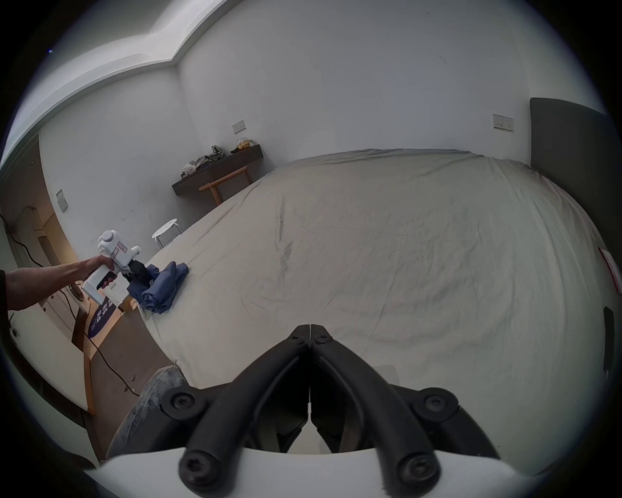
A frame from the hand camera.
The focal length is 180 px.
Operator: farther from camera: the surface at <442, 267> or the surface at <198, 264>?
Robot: surface at <198, 264>
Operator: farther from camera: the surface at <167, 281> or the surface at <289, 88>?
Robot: surface at <289, 88>
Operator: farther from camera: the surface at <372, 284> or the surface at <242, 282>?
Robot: surface at <242, 282>
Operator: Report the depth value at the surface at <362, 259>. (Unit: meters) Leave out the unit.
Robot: 0.343
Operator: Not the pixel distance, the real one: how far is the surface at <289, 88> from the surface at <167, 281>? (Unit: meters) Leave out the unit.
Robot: 1.513
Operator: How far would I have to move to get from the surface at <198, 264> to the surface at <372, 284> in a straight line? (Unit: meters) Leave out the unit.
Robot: 0.488
